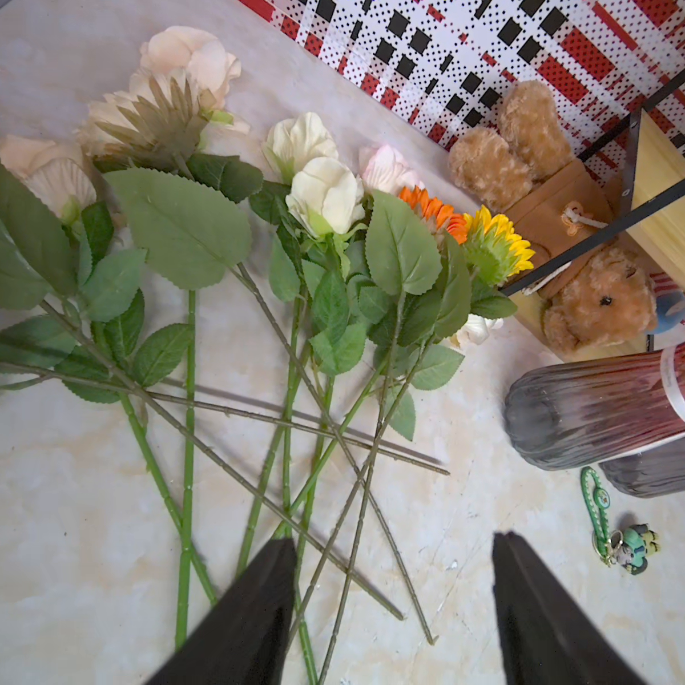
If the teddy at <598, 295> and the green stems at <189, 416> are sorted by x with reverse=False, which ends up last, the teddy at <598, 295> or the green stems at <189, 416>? the teddy
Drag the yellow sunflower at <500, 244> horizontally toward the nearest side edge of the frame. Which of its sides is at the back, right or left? left
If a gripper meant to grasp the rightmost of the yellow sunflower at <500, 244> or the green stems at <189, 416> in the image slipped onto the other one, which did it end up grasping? the green stems
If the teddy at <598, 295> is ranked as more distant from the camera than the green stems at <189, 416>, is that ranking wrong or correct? correct
